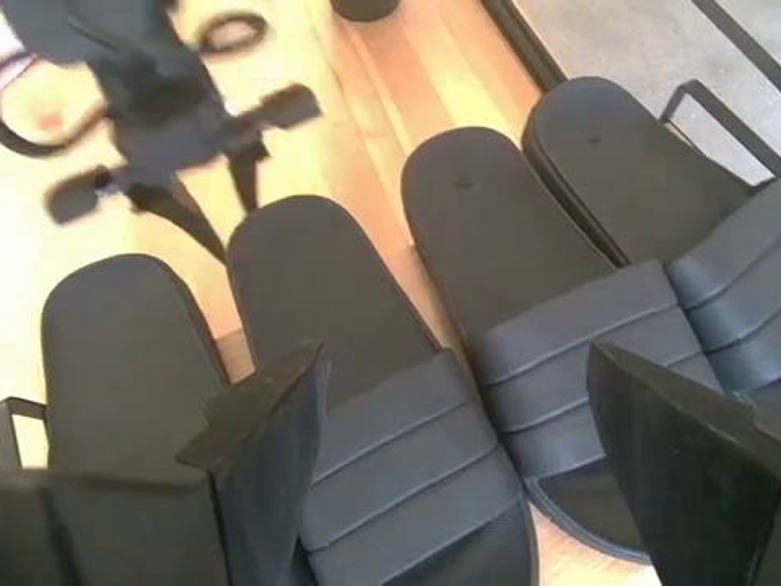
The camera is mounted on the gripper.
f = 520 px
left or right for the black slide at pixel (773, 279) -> My answer: right.
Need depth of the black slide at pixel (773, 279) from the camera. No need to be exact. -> Estimated at 224 millimeters.
